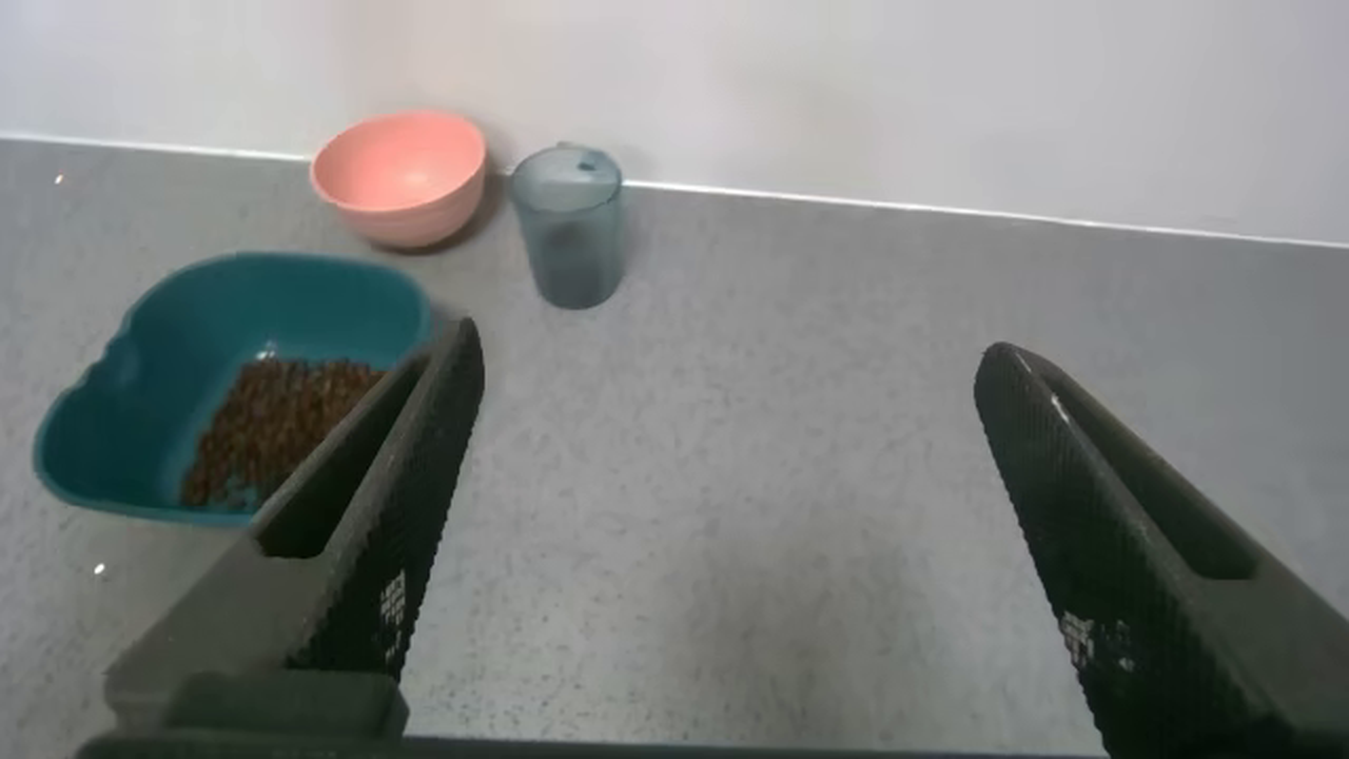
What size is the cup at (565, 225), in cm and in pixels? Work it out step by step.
Real span ≈ 13.2 cm
Endpoints: (564, 144), (568, 308)
Apparent span = √((568 - 564)² + (308 - 144)²) = 164 px
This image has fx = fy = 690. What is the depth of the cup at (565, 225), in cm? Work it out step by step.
Distance = focal length · real span / apparent span = 690 · 13.2 / 164 = 55.5 cm
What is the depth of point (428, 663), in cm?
40.0
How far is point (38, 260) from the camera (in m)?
0.61
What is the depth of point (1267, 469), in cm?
49.6
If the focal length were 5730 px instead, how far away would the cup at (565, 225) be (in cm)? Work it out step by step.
Distance = focal length · real span / apparent span = 5730 · 13.2 / 164 = 461.2 cm
